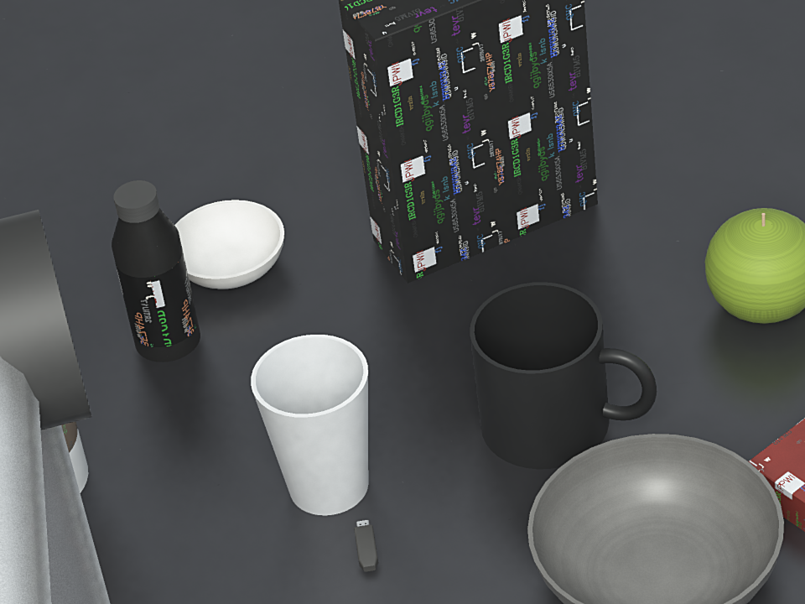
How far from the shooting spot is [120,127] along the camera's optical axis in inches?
81.46

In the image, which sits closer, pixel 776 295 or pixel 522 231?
pixel 776 295

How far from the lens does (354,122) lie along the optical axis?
2043 millimetres

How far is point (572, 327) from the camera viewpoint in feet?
5.785

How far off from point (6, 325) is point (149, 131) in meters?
0.910

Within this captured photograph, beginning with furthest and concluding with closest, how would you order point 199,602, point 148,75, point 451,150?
point 148,75, point 451,150, point 199,602

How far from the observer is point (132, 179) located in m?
2.018

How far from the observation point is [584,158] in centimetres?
190.4

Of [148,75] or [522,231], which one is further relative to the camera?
[148,75]

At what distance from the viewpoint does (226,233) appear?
194.7cm

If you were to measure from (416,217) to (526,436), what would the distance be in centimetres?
21.4

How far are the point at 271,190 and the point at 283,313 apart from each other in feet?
0.462

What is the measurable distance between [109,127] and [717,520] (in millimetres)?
651

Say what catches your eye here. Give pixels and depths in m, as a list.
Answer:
- mug (551,398): 1.701 m
- plug (366,546): 1.700 m

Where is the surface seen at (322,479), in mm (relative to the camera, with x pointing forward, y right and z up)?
(1705, -53, -117)

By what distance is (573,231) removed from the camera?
6.300 ft

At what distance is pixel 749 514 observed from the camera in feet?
5.467

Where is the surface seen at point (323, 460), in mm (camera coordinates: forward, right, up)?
(1690, -52, -103)
